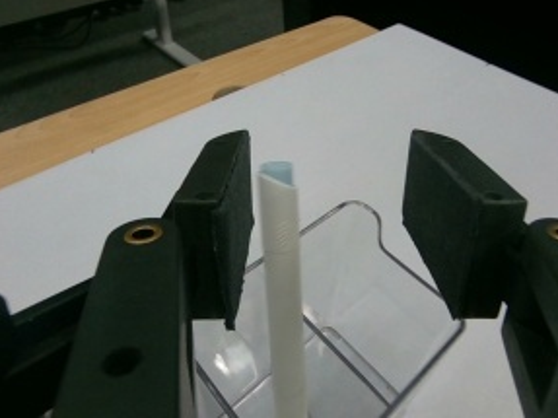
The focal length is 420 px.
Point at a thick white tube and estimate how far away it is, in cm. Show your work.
Position in the image: (277, 191)
Edge pixels: (267, 290), (300, 288)
Size in the image = sqrt((300 - 267)^2 + (290 - 288)^2) = 33 px
Physical size ≈ 1.0 cm
Depth = focal length * physical size / size in the image = 420 * 1.0 / 33 = 12.7 cm
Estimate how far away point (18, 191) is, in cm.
30.1
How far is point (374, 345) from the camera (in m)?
0.230
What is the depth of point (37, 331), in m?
0.070
